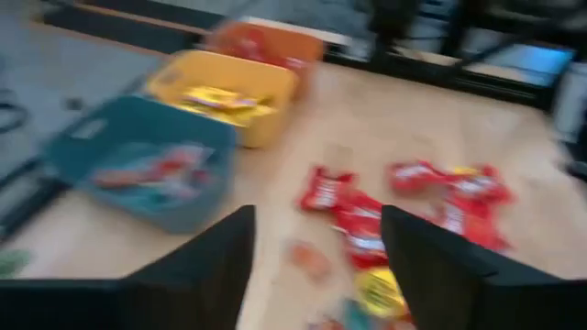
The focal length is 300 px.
Sideways adjustment for the teal bin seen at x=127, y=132 (m)? -> About 0.258 m left, I think.
Along the approach direction, how far is the teal bin past the fingertips (m)? -> The teal bin: 0.326 m.
